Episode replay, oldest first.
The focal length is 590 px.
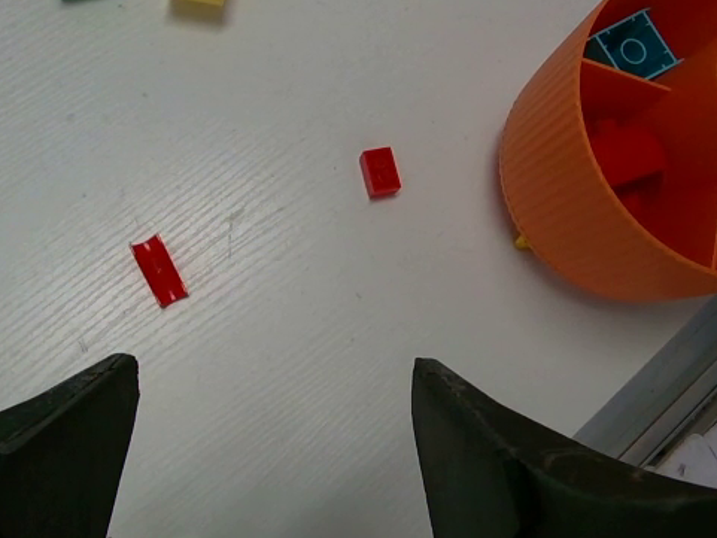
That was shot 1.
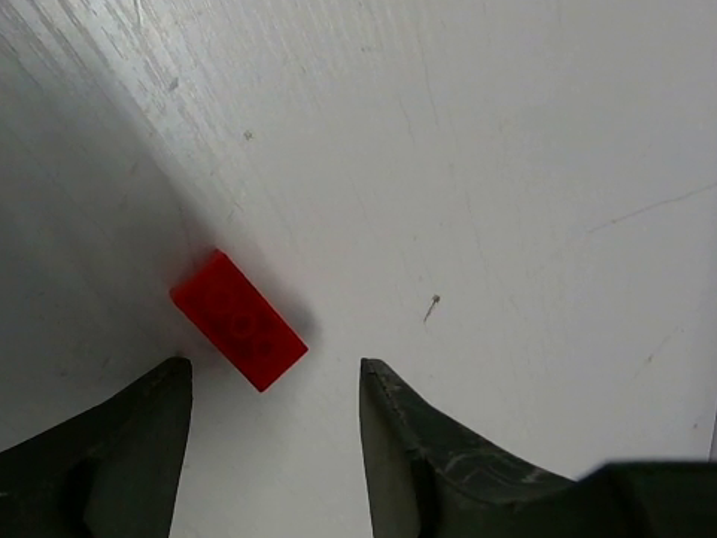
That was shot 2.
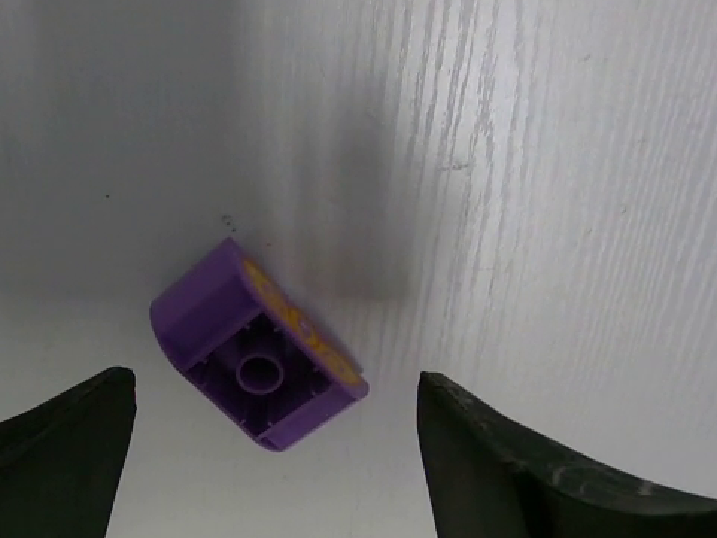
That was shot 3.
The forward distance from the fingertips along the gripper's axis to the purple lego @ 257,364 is 1cm.
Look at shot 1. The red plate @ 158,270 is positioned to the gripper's left.
